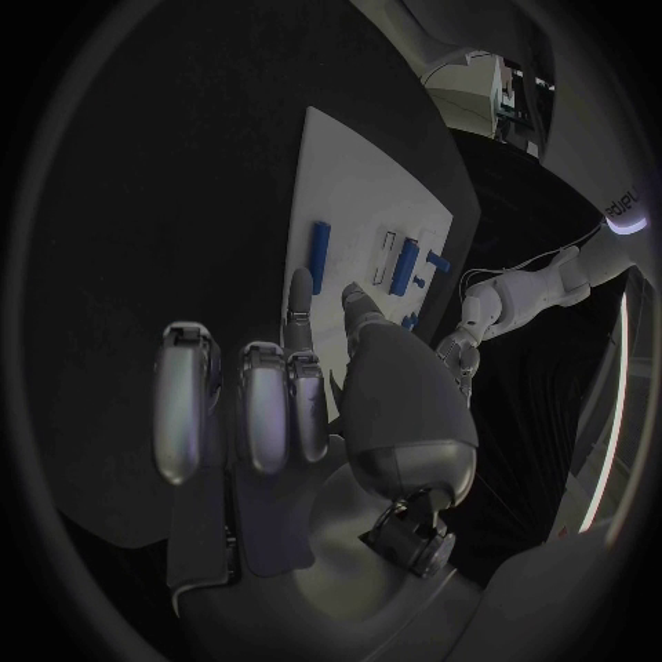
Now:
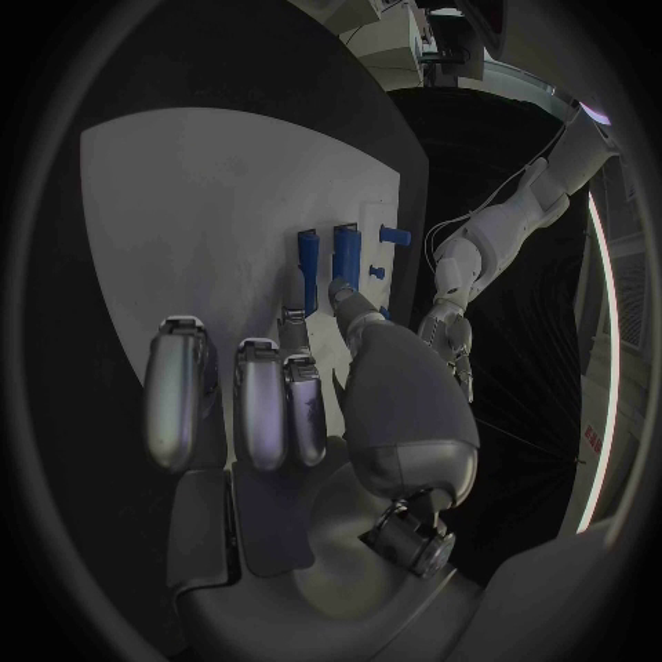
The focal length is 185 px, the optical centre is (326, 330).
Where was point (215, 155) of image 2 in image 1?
[361, 167]
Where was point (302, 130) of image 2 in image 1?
[402, 169]
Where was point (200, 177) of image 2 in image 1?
[352, 175]
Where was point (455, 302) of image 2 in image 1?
[472, 334]
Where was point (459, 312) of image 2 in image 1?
[474, 344]
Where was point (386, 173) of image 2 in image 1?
[443, 212]
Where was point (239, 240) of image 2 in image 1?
[357, 220]
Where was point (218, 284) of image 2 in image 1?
[341, 238]
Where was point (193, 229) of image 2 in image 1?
[341, 201]
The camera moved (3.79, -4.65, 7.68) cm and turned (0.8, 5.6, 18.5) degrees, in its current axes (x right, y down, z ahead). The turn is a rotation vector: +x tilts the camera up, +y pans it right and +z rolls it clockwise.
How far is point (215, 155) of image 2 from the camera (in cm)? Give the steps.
Same point in image 1: (361, 167)
Lens distortion: too large to triangulate
Depth by eye ≈ 7.2 cm
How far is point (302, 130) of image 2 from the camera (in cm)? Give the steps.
Same point in image 1: (402, 169)
Lens distortion: too large to triangulate
Depth by eye ≈ 11.0 cm
